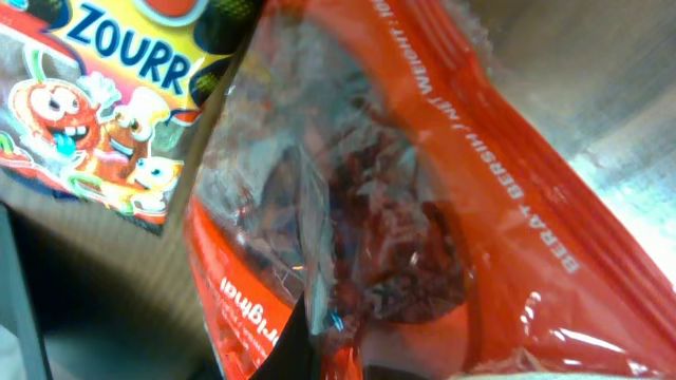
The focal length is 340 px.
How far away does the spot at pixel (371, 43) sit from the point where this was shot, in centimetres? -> approximately 8.8 cm
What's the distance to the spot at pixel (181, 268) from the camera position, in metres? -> approximately 0.189 m
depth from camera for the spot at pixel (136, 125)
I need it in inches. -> approximately 4.1 in
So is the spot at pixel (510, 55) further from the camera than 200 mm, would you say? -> no
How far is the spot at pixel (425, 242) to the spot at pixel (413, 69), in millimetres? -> approximately 45 mm
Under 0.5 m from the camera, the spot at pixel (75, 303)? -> yes
